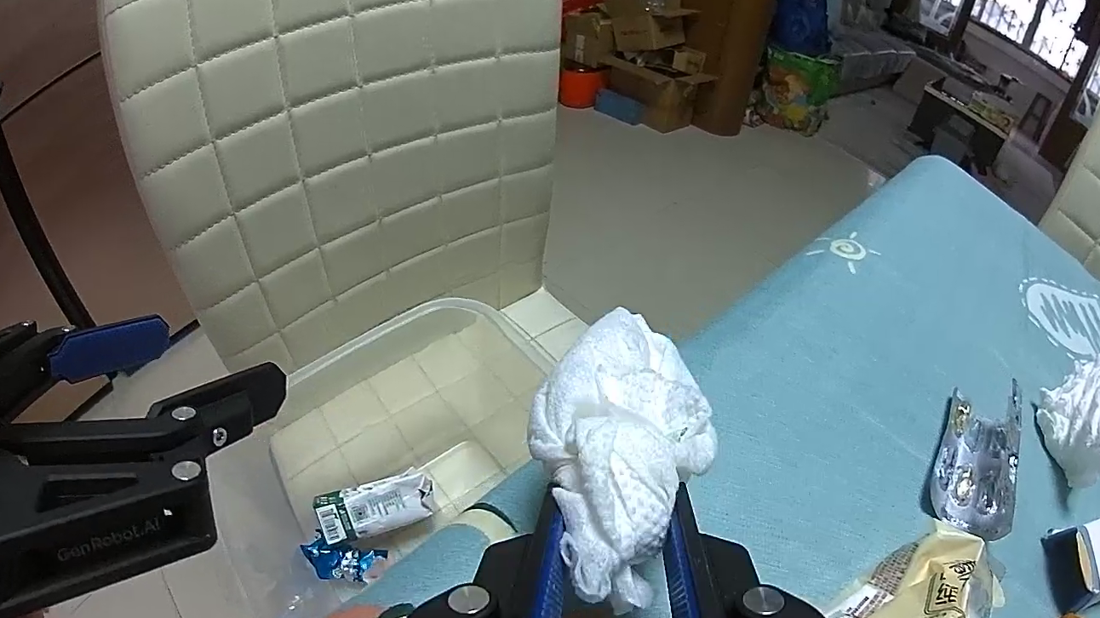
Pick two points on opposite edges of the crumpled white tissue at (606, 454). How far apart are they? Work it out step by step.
Actual size ≈ 3.7 cm
Edges: (528, 420), (678, 486)
Apparent size = √((678 − 528)² + (486 − 420)²) = 164 px
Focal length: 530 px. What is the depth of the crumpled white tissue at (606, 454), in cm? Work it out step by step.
Distance = focal length × actual size / apparent size = 530 × 3.7 / 164 = 12.0 cm
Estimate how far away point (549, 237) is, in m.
1.461
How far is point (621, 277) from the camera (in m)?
1.393
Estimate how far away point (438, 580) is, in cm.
14.1
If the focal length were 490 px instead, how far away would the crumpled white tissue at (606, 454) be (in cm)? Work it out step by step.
Distance = focal length × actual size / apparent size = 490 × 3.7 / 164 = 11.1 cm
